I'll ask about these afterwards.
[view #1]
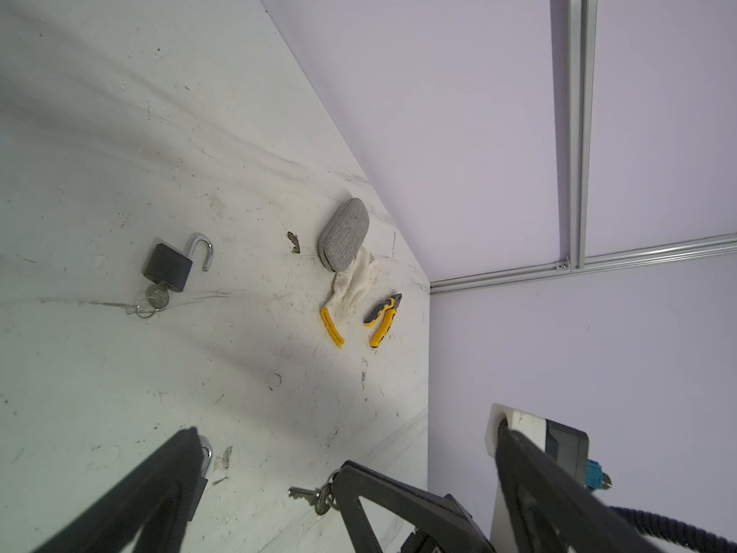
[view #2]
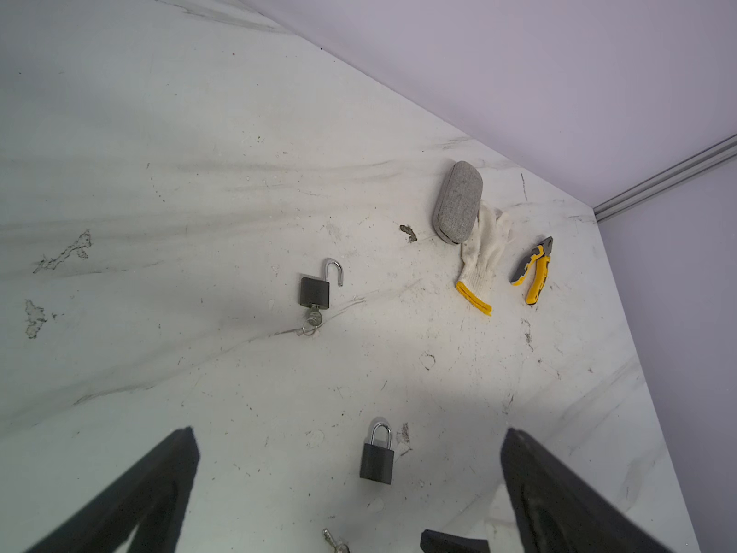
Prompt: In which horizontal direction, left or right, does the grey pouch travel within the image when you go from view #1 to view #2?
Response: Right.

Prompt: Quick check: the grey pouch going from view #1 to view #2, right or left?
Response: Right.

